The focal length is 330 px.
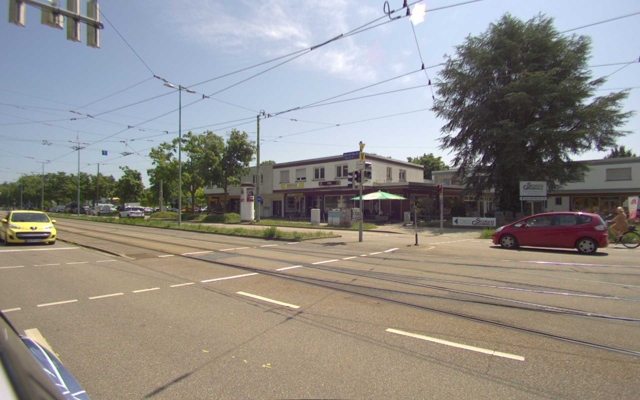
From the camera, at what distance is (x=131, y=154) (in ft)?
83.2

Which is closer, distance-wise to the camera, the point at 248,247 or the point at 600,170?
the point at 248,247

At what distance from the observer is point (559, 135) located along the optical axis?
25.5 meters

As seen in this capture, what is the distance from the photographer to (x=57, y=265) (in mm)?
8757

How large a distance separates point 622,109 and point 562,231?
24.6m

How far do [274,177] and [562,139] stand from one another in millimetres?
29869

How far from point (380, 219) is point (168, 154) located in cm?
2990

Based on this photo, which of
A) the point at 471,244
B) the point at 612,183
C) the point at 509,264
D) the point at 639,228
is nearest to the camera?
the point at 509,264

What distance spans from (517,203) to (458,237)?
44.4 feet

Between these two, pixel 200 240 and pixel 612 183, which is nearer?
pixel 200 240

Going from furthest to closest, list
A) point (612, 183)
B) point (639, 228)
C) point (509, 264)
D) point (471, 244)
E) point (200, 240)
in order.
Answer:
point (612, 183), point (200, 240), point (471, 244), point (639, 228), point (509, 264)

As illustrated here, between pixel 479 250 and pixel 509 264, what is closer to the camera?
pixel 509 264

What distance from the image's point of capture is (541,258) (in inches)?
414

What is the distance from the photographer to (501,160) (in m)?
28.9

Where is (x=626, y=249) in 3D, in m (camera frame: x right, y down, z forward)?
(10.43, 1.65, 11.13)

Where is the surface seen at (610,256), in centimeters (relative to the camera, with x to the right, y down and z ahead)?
(997, 190, 1120)

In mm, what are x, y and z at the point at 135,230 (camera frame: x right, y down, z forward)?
(-13030, 2219, 24115)

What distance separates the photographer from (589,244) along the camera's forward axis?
11.8 metres

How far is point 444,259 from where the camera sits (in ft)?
33.7

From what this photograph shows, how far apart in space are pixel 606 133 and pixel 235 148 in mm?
34261

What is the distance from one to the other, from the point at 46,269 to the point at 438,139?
104 ft

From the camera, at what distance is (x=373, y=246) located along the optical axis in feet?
44.0

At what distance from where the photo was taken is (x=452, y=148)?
113 ft
